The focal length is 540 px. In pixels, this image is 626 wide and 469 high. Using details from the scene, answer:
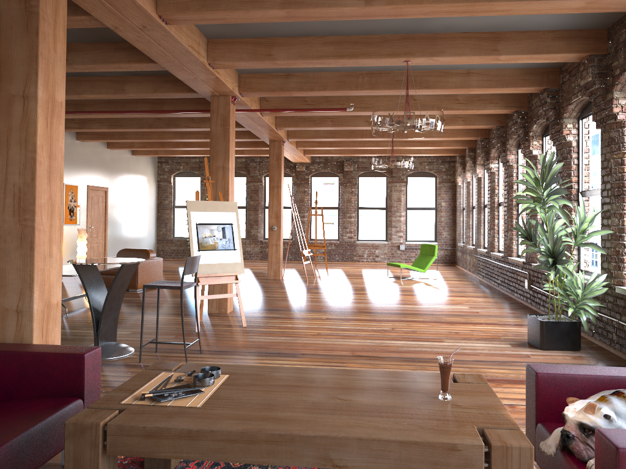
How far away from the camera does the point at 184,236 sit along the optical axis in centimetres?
1737

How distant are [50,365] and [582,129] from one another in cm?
660

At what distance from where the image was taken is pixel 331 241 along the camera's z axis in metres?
16.7

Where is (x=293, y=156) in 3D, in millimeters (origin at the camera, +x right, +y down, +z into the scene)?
(-546, -1470, 14871)

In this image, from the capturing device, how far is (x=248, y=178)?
1699 cm

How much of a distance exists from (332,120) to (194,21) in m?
5.73

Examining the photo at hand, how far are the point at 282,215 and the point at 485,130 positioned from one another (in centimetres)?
476

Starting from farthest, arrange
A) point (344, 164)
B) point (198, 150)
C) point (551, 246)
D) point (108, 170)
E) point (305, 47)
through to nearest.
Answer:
1. point (344, 164)
2. point (198, 150)
3. point (108, 170)
4. point (305, 47)
5. point (551, 246)

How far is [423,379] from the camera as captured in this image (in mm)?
2690

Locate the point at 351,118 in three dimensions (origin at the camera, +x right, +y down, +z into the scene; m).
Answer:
(0.73, -1.74, 10.40)

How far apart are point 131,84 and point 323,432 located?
6.91 m

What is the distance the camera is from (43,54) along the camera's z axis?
10.8ft

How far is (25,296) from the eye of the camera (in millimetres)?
3238

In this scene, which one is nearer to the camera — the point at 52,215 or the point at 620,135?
the point at 52,215

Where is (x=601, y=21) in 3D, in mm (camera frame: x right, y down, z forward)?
(2944, -1916, 5520)

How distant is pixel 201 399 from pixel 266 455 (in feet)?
1.58

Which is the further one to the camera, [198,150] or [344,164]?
[344,164]

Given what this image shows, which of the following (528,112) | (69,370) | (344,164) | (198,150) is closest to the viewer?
(69,370)

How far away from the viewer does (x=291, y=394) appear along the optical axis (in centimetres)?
244

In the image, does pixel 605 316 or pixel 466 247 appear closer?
pixel 605 316

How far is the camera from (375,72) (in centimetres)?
743

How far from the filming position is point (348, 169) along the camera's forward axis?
16466mm

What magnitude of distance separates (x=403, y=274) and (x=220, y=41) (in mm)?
8733
